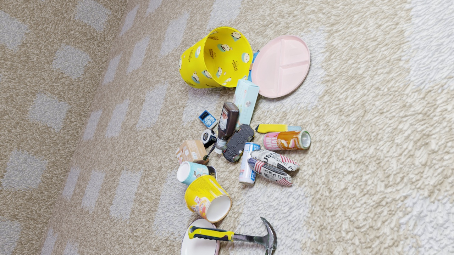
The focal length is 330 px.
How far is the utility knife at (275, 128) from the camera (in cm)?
105.4
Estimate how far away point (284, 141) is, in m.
0.96
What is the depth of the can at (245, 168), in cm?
106.9
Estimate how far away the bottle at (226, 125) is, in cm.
117.5
